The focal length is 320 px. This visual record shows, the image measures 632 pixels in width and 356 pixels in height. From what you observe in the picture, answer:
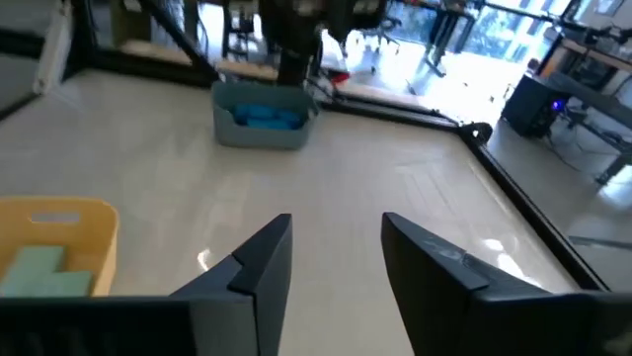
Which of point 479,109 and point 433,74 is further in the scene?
point 433,74

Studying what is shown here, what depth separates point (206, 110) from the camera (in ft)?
1.771

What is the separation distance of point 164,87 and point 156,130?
0.503 ft

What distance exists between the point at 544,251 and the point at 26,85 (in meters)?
0.784

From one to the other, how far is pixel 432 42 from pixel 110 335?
4.858 m

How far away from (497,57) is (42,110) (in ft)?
16.435

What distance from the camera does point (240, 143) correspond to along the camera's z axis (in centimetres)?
45.7

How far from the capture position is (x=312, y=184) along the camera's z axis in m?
0.434

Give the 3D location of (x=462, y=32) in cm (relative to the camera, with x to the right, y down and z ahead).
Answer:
(194.9, -187.1, 419.5)

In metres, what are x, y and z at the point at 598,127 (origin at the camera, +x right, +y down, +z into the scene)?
(2.523, -0.422, 2.822)

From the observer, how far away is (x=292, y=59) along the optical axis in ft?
1.901

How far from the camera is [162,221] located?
0.331m

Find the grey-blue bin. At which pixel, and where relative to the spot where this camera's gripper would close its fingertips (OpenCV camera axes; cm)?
(265, 135), offset (-8.0, -7.4, 34.9)

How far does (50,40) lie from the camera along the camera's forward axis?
49.1 centimetres

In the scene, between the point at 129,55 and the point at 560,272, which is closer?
the point at 560,272

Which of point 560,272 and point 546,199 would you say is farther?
point 546,199

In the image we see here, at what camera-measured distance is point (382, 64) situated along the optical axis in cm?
372.4

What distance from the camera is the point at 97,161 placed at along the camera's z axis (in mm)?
381
